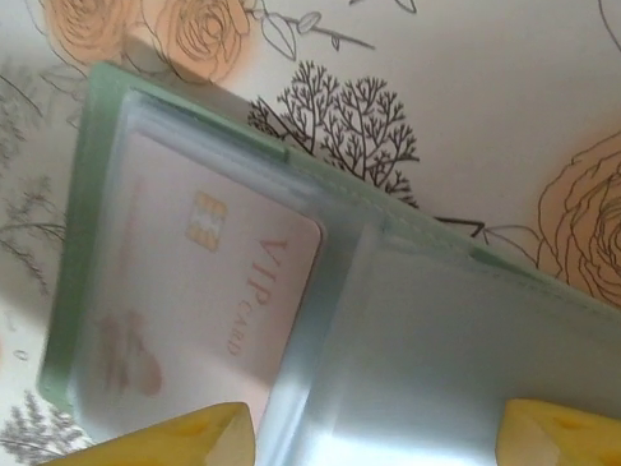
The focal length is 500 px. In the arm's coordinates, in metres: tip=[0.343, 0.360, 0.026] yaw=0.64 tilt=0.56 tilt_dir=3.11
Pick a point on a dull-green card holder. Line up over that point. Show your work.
Dull-green card holder: pixel (421, 328)
Going straight down, the gripper lands at: (394, 410)
Gap right in the image ≈ 0.006 m
Gap up in the image ≈ 0.018 m
Image right, in the arm's axes = (cos(yaw), sin(yaw)) = (cos(0.64), sin(0.64)) = (0.802, 0.597)
Image up, in the arm's axes = (-sin(yaw), cos(yaw)) = (-0.597, 0.802)
Move = gap right * image right + gap up * image up = 0.006 * (0.802, 0.597) + 0.018 * (-0.597, 0.802) = (-0.006, 0.018) m
New position = tip + move = (0.343, 0.360) + (-0.006, 0.018) = (0.337, 0.378) m
Length of the move = sqrt((-0.006)^2 + 0.018^2) = 0.019 m
Lined up already (within 0.02 m)? 0.019 < 0.02, so yes
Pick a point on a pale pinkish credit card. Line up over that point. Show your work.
Pale pinkish credit card: pixel (207, 259)
Going straight down, the gripper lands at: (394, 410)
Gap right in the image ≈ -0.042 m
Gap up in the image ≈ 0.029 m
Image right, in the arm's axes = (cos(yaw), sin(yaw)) = (cos(0.64), sin(0.64)) = (0.802, 0.597)
Image up, in the arm's axes = (-sin(yaw), cos(yaw)) = (-0.597, 0.802)
Move = gap right * image right + gap up * image up = -0.042 * (0.802, 0.597) + 0.029 * (-0.597, 0.802) = (-0.051, -0.002) m
New position = tip + move = (0.343, 0.360) + (-0.051, -0.002) = (0.292, 0.358) m
Length of the move = sqrt((-0.051)^2 + (-0.002)^2) = 0.051 m
Lined up already (within 0.02 m)? 0.051 >= 0.02, so no
